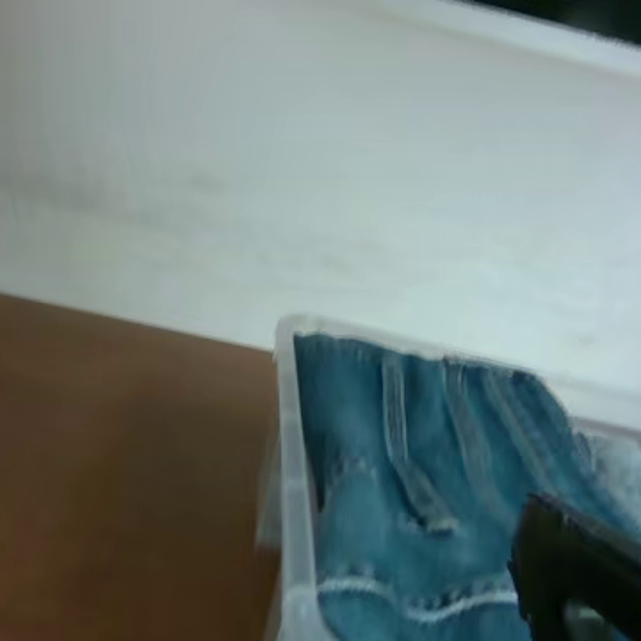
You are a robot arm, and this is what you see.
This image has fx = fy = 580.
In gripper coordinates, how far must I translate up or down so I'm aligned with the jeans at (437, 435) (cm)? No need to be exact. 14 centimeters down
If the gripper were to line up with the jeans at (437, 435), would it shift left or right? right
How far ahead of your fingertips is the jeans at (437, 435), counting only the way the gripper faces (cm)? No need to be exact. 20 centimeters
